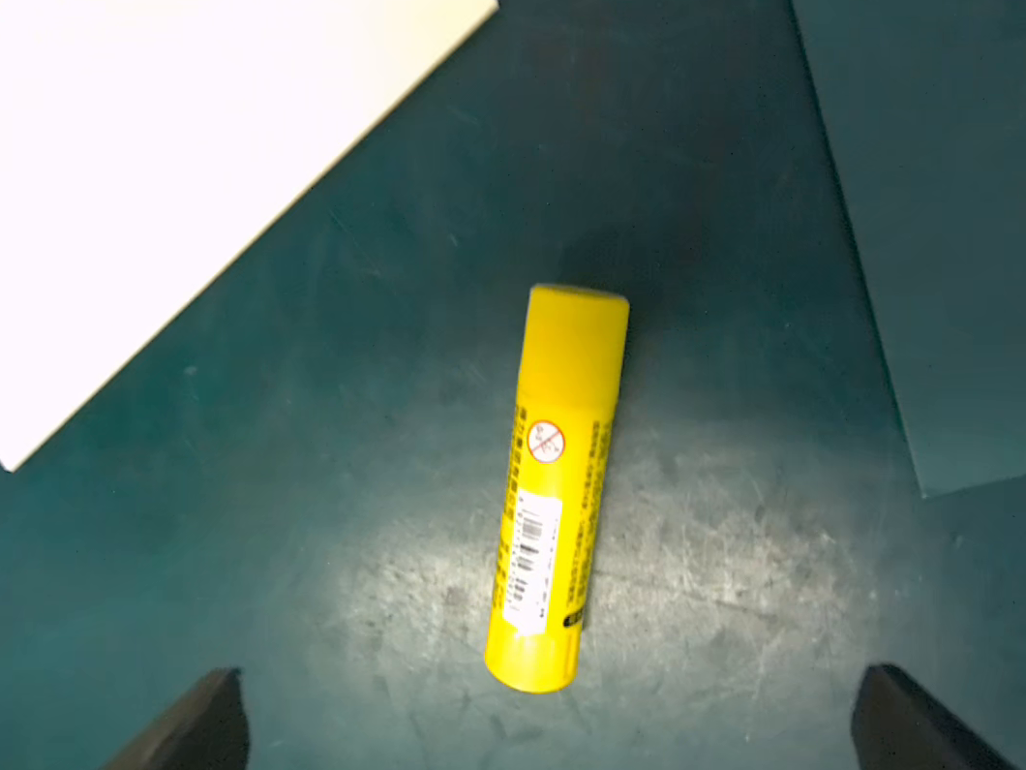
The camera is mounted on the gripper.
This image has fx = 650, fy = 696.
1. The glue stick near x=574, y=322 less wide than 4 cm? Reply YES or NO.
YES
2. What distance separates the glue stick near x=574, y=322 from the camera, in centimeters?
15.9
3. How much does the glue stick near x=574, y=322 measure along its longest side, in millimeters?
98
